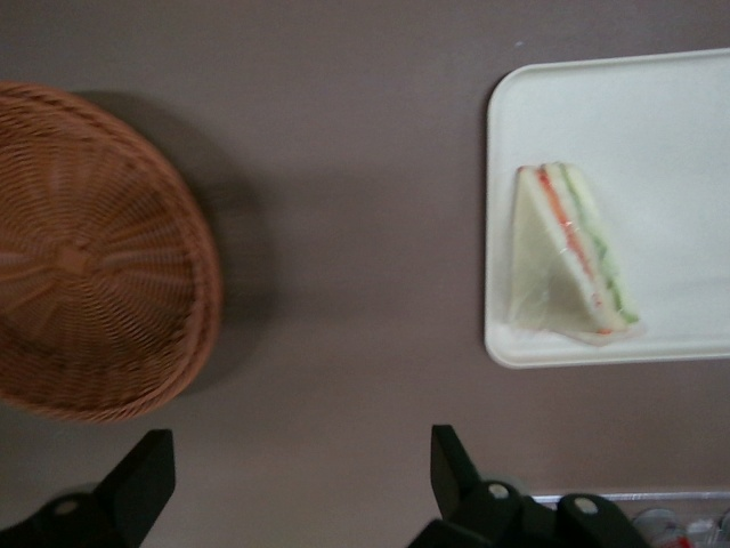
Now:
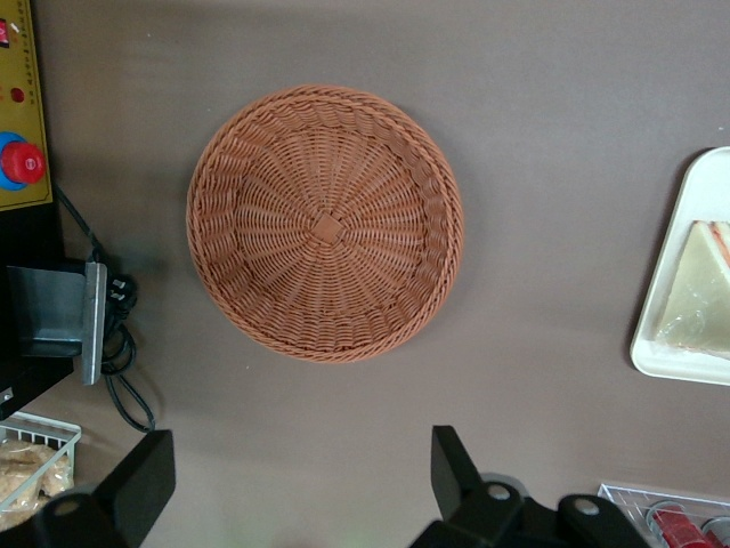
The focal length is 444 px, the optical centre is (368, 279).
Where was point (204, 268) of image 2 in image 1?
out of view
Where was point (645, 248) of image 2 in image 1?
[469, 212]
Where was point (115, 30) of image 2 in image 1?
out of view
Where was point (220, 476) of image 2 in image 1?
out of view
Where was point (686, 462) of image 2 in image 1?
[590, 456]
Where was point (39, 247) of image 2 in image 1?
out of view
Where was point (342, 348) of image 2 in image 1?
[126, 401]
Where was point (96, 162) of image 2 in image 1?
out of view
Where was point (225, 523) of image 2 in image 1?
out of view
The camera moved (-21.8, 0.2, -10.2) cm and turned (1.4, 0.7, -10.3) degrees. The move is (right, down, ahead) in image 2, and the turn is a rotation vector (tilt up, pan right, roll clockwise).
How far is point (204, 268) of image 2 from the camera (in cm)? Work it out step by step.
Same point in image 1: out of view, so can't triangulate
Depth by eye ~ 48.4 cm
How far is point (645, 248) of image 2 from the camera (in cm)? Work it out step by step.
Same point in image 1: (469, 212)
Lens distortion: small
Corrected for the turn = (469, 212) rotated by (-1.4, -0.7, 10.3) degrees = (472, 242)
Disparity in x = 472 - 645 = -173 px
Pixels from centre = 472 - 368 = 104 px
Depth = (focal length * move right - pixels from centre * move ahead) / disparity = (444 * (-21.8) - 104 * (-10.2)) / (-173) = (-9679.2 - (-1060.8)) / (-173) = -8618.4 / (-173) = 49.8 cm
